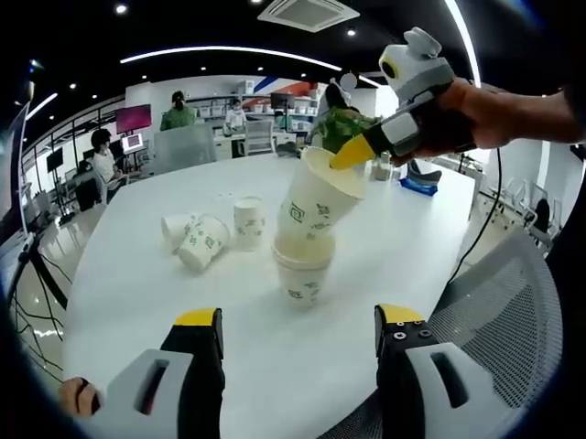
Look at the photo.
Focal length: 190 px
- Which is closest to the camera between the point at (378, 190) and the inverted white paper cup @ (302, 273)?
= inverted white paper cup @ (302, 273)
- please estimate depth for the point at (242, 216)
(in inches) Just the number.
= 13.1
- Between the point at (251, 142) and the inverted white paper cup @ (302, 273), what's the distance (inches)? Just the number.
= 114.2
